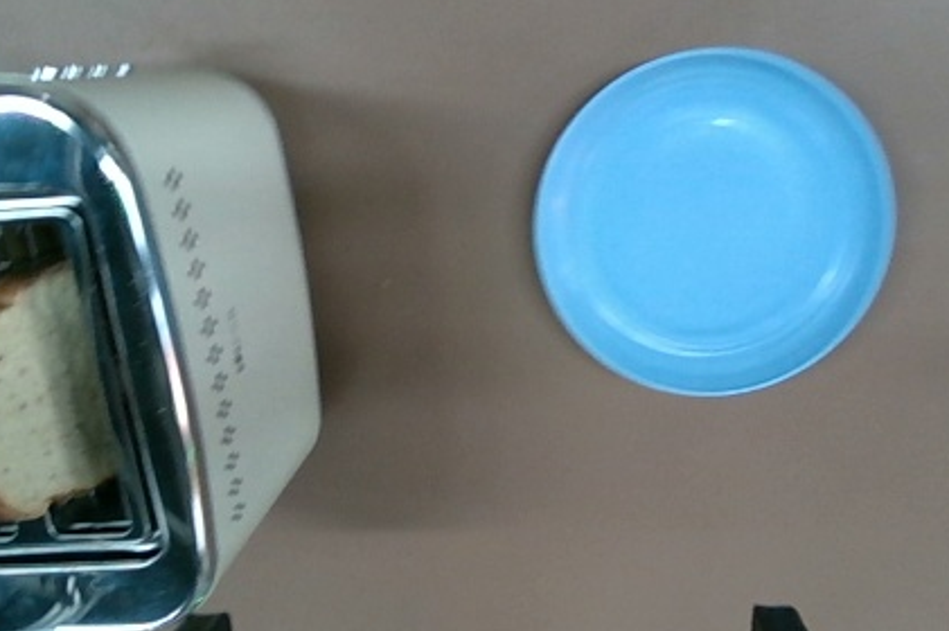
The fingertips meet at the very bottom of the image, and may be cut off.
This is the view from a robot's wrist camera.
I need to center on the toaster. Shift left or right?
left
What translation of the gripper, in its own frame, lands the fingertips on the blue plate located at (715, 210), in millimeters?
right 102, then up 82, then forward 346
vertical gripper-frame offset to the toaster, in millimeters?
up 94
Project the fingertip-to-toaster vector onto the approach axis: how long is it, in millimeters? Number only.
190
